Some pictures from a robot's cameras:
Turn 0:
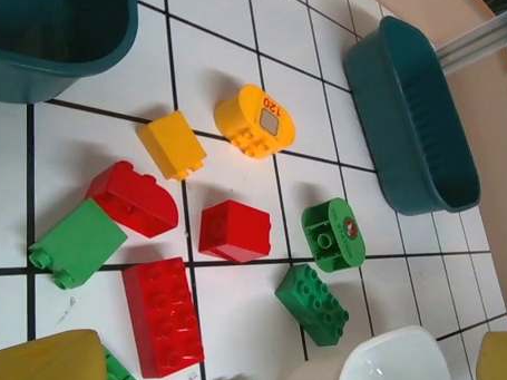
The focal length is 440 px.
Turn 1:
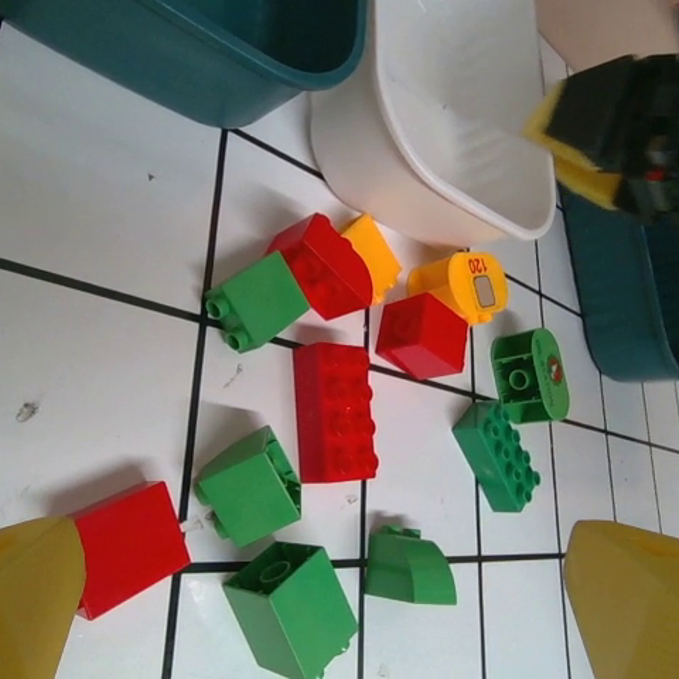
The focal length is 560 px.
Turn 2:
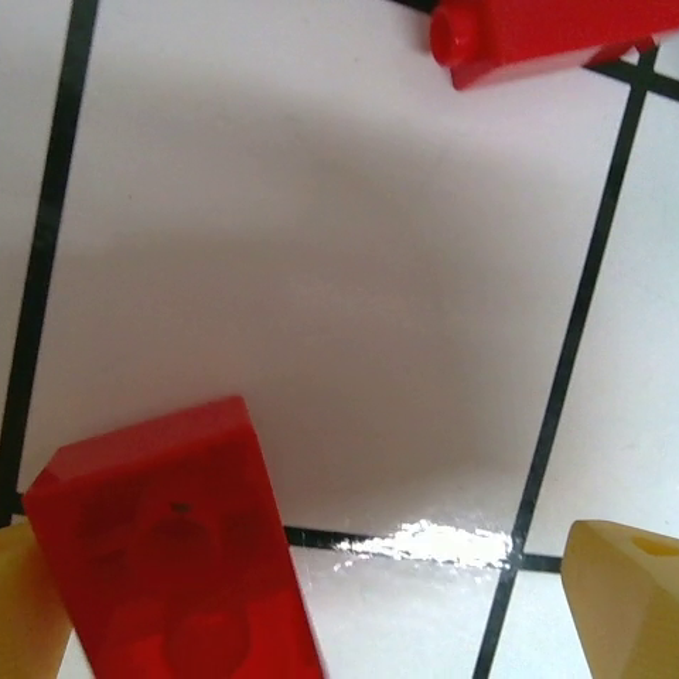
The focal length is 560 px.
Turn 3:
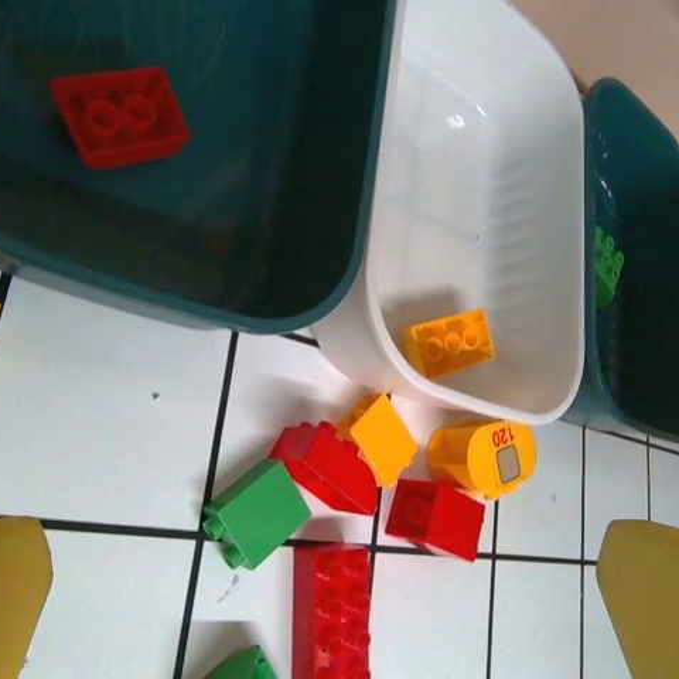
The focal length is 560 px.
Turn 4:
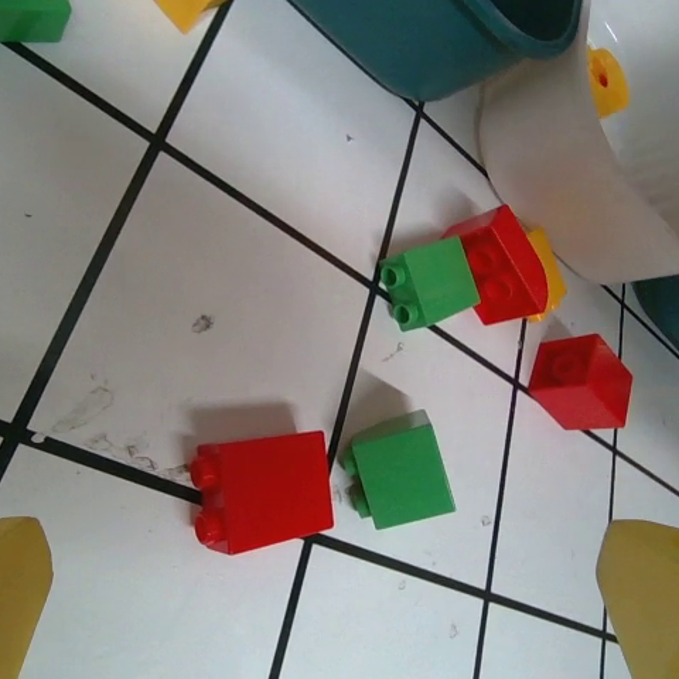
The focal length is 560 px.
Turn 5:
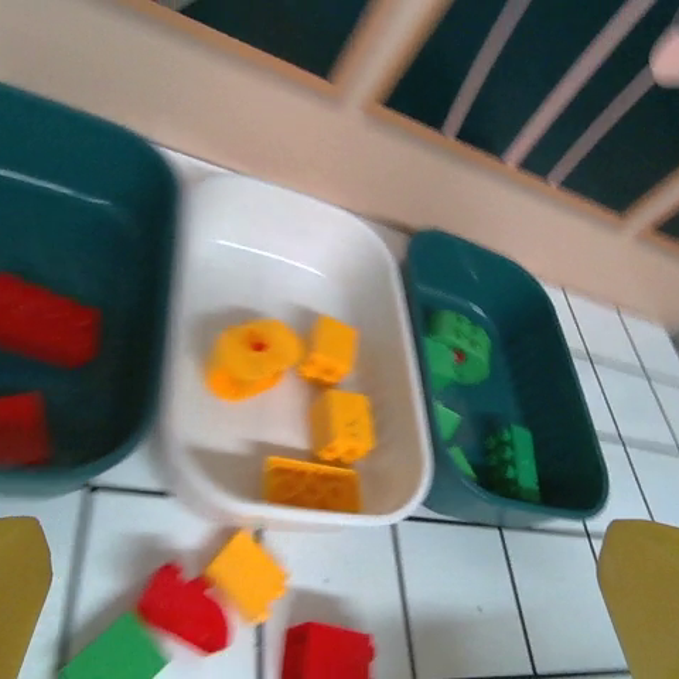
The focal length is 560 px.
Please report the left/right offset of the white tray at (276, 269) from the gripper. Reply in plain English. 35 millimetres to the left to line up with the white tray at (276, 269).
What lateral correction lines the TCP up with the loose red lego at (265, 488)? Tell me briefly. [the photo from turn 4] Just about 17 millimetres to the left.
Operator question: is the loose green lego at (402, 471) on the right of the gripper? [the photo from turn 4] yep
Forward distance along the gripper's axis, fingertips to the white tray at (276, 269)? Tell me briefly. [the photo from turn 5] About 364 millimetres.
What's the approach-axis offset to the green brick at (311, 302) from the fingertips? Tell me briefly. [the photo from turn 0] 198 millimetres in the pointing direction.
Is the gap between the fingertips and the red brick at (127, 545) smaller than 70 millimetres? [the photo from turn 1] nope
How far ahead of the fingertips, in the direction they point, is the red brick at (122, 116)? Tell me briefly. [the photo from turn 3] 174 millimetres forward.
